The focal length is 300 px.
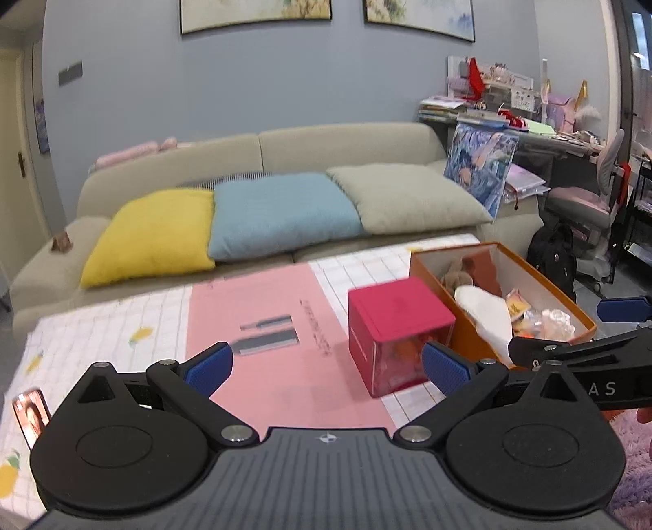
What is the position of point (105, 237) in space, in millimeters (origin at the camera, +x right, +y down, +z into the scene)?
(-665, -106, 726)

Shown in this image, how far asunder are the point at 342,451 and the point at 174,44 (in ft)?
5.616

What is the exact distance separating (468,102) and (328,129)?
84.8cm

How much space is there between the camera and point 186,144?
1.302 m

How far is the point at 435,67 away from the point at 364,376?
1.820 meters

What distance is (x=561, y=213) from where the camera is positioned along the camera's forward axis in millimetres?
1267

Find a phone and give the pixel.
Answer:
(30, 416)

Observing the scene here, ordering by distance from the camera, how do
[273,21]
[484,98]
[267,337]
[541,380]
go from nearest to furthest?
[541,380] < [267,337] < [273,21] < [484,98]

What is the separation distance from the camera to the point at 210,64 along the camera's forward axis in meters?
1.159

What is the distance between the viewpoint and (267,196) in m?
0.859

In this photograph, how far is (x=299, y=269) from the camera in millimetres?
726

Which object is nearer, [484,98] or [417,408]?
[417,408]

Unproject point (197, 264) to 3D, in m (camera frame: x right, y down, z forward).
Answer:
(-0.324, -0.022, 0.708)

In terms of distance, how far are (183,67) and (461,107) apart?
4.726 feet

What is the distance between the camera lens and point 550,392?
0.249ft

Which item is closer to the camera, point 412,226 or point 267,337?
point 267,337

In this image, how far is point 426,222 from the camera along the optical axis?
2.687ft

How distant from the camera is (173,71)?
44.01 inches
